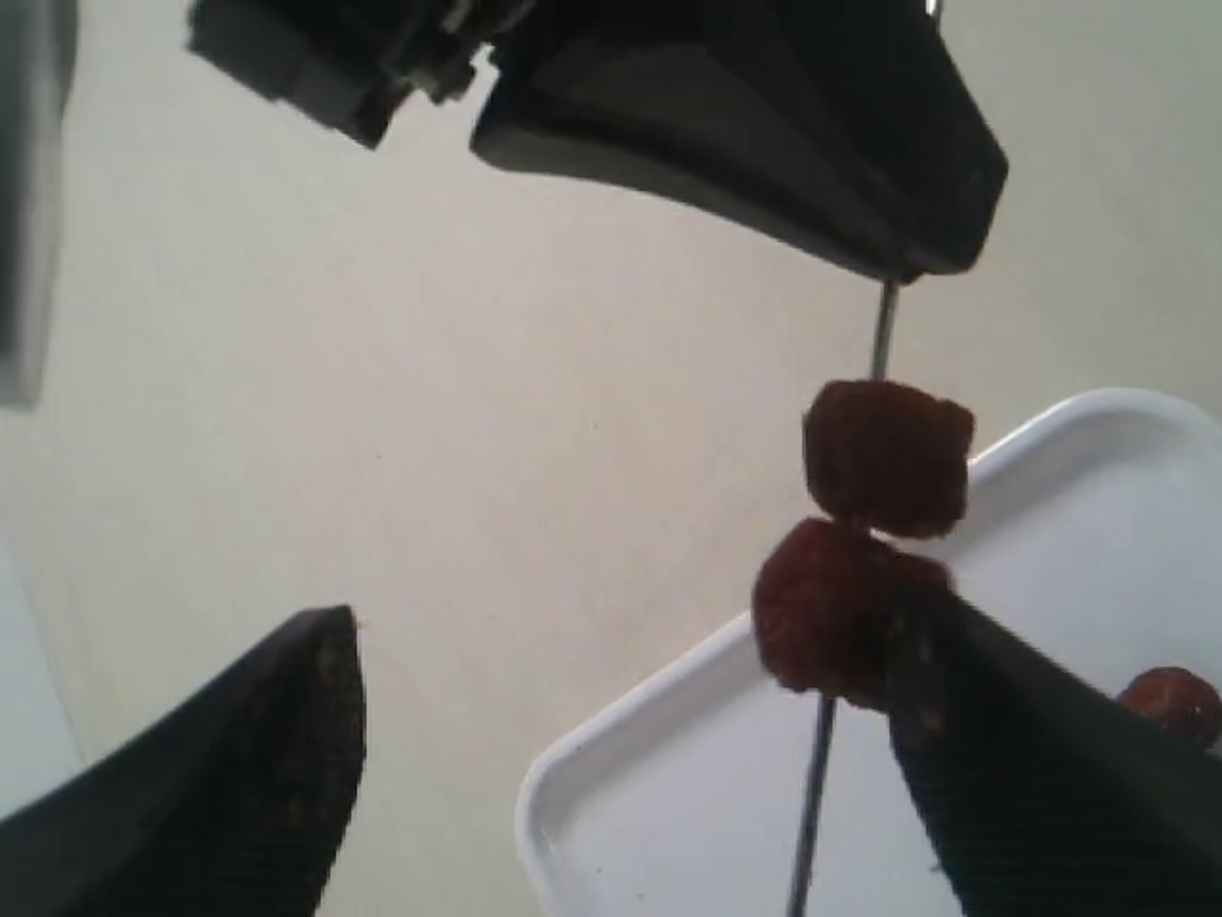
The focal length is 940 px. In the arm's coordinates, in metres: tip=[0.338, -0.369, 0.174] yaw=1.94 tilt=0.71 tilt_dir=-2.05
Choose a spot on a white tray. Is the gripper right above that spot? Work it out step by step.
White tray: pixel (659, 810)
Where the gripper would land: (928, 607)
Offset right in the image ≈ -0.091 m
Offset up in the image ≈ -0.070 m
Image right, in the arm's axes = (cos(yaw), sin(yaw)) = (cos(1.94), sin(1.94)) = (-0.361, 0.933)
Image up, in the arm's axes = (-sin(yaw), cos(yaw)) = (-0.933, -0.361)
Move = offset right · image right + offset up · image up = -0.091 · (-0.361, 0.933) + (-0.070) · (-0.933, -0.361) = (0.098, -0.060) m
Goal = tip + move = (0.338, -0.369) + (0.098, -0.060) = (0.436, -0.429) m
Length of the move = √(0.098² + (-0.060)²) = 0.115 m
Lined up (within 0.02 m)? 0.115 ≥ 0.02, so no
